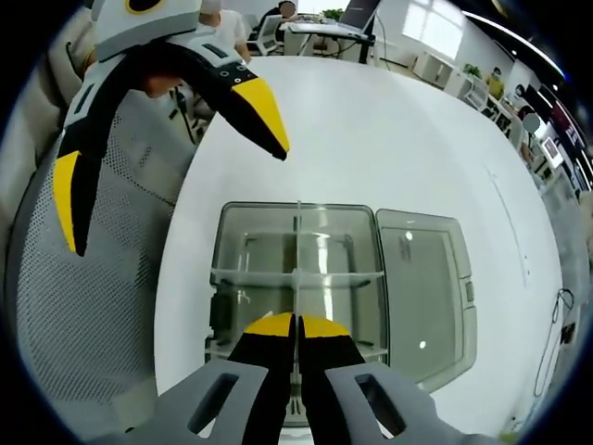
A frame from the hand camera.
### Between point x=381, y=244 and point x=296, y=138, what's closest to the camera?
point x=381, y=244

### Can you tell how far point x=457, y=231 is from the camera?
~0.159 m

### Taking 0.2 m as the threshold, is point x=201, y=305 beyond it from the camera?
no

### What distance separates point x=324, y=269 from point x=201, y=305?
~0.116 m

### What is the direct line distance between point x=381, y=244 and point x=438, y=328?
~0.100 m

